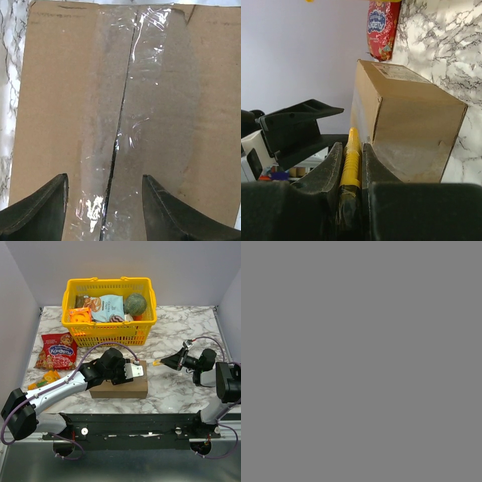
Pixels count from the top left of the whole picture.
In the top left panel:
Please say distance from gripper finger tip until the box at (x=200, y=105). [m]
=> 0.071 metres away.
